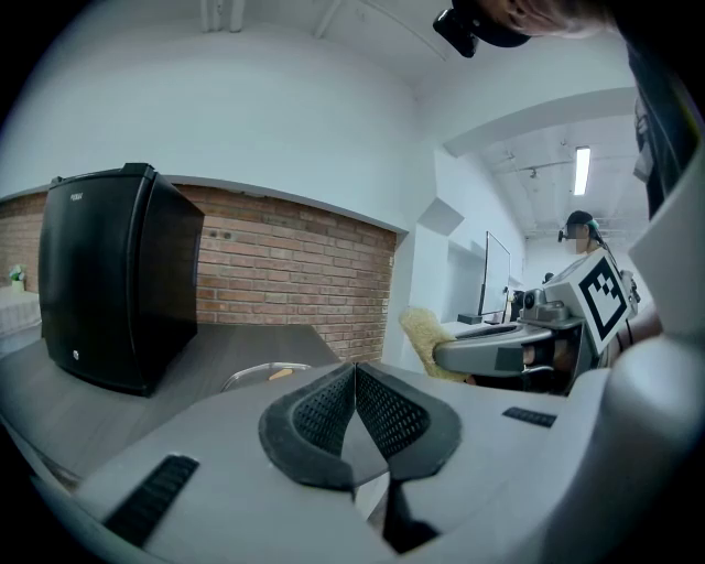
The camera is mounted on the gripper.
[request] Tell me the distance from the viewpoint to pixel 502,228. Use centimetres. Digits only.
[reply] 231.4
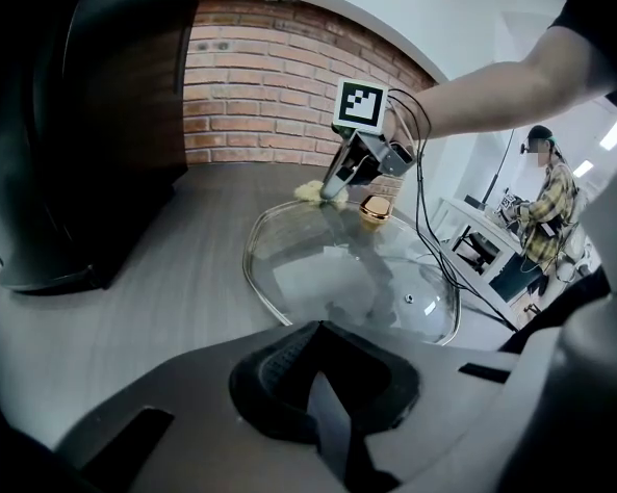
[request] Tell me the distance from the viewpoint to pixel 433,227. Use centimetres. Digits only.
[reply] 92.4
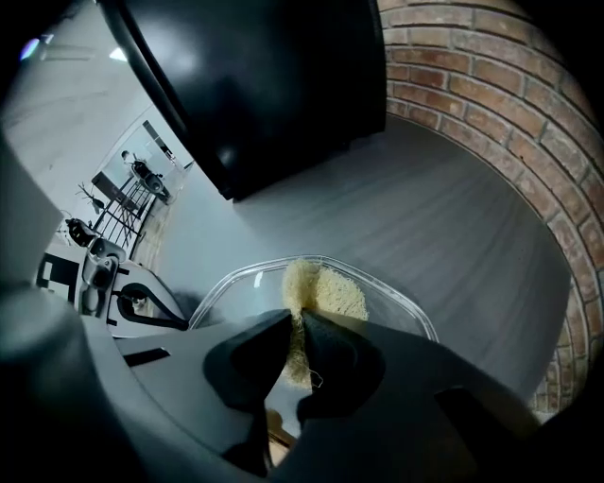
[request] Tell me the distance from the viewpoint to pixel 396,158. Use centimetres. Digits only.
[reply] 22.2
